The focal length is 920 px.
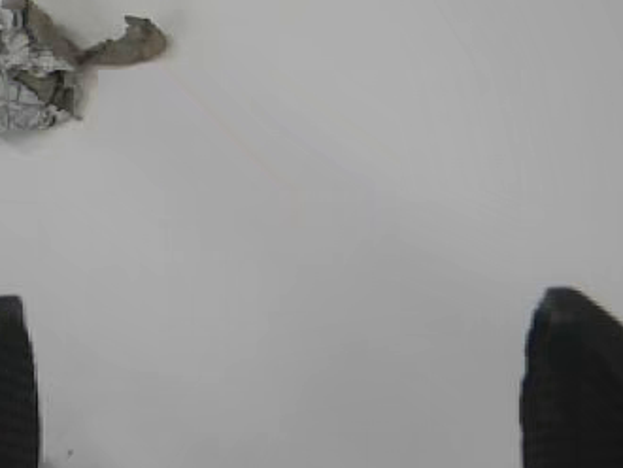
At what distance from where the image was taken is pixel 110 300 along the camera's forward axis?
31.7 cm

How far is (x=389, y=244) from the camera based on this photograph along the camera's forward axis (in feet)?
1.025

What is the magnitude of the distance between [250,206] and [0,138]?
0.094m

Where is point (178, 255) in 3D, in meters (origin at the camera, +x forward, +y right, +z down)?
(0.317, -0.045, 0.007)

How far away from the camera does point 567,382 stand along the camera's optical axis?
107 millimetres

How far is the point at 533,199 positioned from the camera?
12.24 inches

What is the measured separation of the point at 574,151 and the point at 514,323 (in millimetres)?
61

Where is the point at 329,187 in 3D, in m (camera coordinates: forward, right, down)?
(0.316, 0.006, -0.016)

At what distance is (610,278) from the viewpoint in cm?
30.6

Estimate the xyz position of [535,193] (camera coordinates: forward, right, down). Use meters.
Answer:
(0.311, 0.074, -0.014)

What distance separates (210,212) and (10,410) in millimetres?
211

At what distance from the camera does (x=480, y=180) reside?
12.31 inches

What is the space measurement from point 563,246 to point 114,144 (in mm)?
156

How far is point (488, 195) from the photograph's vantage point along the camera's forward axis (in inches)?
12.29

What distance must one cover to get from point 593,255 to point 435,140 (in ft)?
0.207

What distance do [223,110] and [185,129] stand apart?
15mm

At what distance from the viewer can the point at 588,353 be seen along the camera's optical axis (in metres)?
0.101

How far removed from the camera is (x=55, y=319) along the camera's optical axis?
31.8cm
